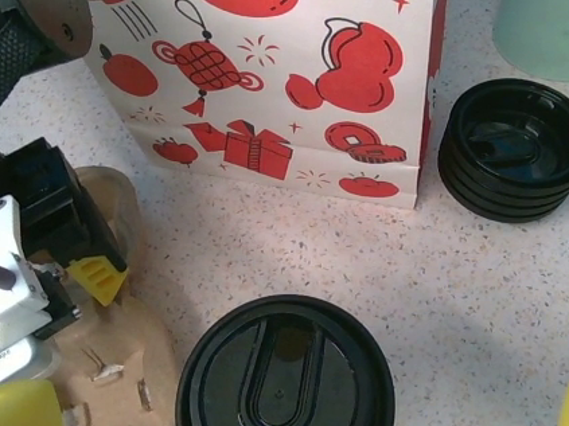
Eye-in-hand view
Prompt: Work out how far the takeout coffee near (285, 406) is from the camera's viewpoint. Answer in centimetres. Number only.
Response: 20.2

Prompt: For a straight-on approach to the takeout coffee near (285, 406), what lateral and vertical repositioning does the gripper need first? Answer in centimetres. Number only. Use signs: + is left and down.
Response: [0.7, 8.5]

